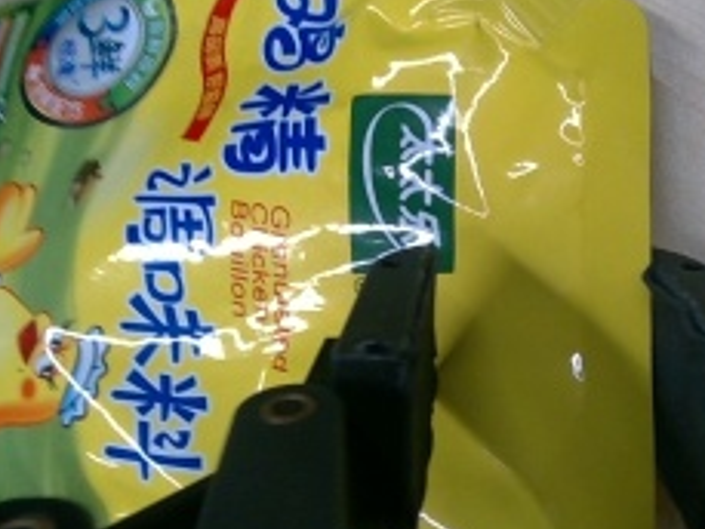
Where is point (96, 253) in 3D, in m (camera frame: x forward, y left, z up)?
(0.145, 0.050, 0.002)

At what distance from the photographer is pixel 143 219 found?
142 mm

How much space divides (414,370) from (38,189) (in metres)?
0.118

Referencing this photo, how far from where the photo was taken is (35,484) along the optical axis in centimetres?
14.6

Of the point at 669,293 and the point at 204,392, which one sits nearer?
the point at 669,293

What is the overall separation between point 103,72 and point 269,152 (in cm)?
5.5

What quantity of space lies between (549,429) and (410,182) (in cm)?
5.3

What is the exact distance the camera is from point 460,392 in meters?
0.100

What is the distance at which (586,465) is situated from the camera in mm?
88

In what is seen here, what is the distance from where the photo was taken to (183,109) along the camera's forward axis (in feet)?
0.486

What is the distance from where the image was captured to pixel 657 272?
0.084 meters

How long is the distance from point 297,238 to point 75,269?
4.9 centimetres

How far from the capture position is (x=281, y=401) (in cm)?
7.3

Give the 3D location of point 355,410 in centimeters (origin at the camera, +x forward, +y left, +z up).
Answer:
(7.4, -0.1, -1.6)

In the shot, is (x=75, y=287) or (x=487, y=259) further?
(x=75, y=287)

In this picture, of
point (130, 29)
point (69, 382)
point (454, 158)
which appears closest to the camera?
point (454, 158)

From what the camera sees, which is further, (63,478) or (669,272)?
(63,478)

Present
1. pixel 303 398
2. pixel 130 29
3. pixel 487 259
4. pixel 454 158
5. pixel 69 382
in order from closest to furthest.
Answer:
pixel 303 398 < pixel 487 259 < pixel 454 158 < pixel 69 382 < pixel 130 29

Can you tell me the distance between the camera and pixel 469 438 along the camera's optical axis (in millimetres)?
98

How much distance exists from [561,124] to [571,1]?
0.071ft

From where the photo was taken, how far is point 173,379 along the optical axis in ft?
0.440

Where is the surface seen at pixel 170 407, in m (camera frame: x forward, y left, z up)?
(0.134, 0.033, -0.027)

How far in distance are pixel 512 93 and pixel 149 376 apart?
8.6cm
